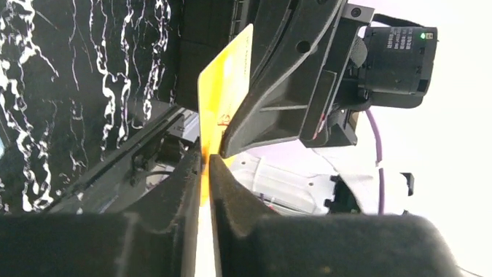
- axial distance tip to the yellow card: 21 mm.
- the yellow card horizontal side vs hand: Right.
